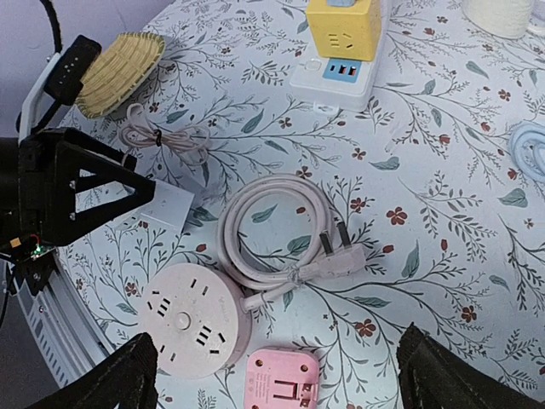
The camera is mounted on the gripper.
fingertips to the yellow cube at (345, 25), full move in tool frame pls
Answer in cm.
6.3cm to the right; 13.6cm up; 20.4cm forward.

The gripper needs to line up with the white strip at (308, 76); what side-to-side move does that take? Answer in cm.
3.4cm to the right.

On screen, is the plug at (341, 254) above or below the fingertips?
Above.

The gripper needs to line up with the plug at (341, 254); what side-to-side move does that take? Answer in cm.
4.8cm to the right.

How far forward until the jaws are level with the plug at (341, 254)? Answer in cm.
10.4cm.

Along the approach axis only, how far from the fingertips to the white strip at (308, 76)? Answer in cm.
23.4cm.

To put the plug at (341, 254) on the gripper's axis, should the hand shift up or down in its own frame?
Down.

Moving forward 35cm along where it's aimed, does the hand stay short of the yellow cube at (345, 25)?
Nope.

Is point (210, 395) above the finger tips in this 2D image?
Nope.

